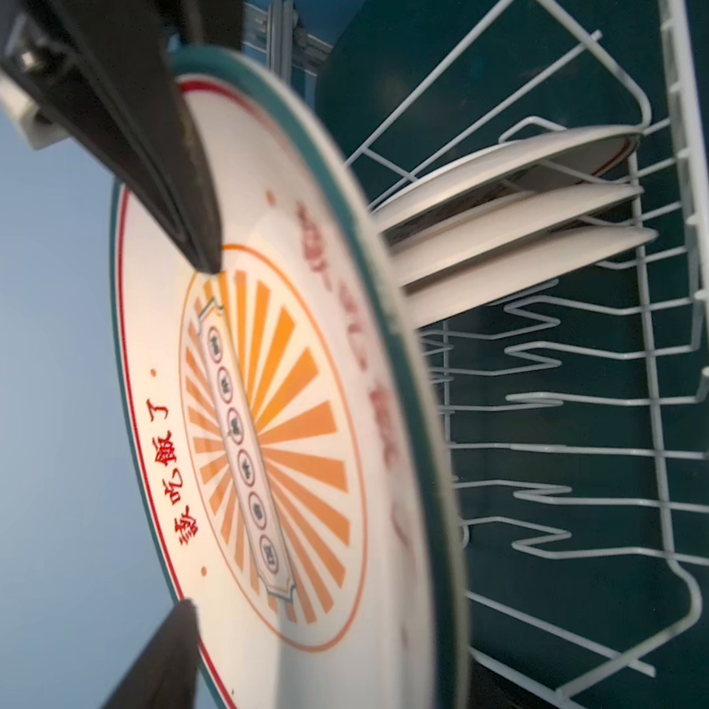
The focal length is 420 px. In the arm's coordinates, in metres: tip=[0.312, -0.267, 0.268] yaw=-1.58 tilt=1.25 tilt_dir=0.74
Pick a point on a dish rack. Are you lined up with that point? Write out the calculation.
Dish rack: pixel (641, 414)
Going straight down, the gripper lands at: (335, 614)
Offset right in the picture ~ -0.035 m (measured parallel to the ground, though from here the point appears right of the landing spot)
Offset up in the picture ~ 0.073 m
Picture right, in the arm's axes = (cos(yaw), sin(yaw)) = (cos(-1.58), sin(-1.58)) = (-0.009, -1.000)
Picture up, in the arm's axes = (-sin(yaw), cos(yaw)) = (1.000, -0.009)
Move = offset right * picture right + offset up * picture up = -0.035 * (-0.009, -1.000) + 0.073 * (1.000, -0.009) = (0.073, 0.034) m
Goal = tip + move = (0.312, -0.267) + (0.073, 0.034) = (0.385, -0.233) m
Distance to move = sqrt(0.073**2 + 0.034**2) = 0.081 m
Lined up (within 0.02 m)? 0.081 >= 0.02, so no
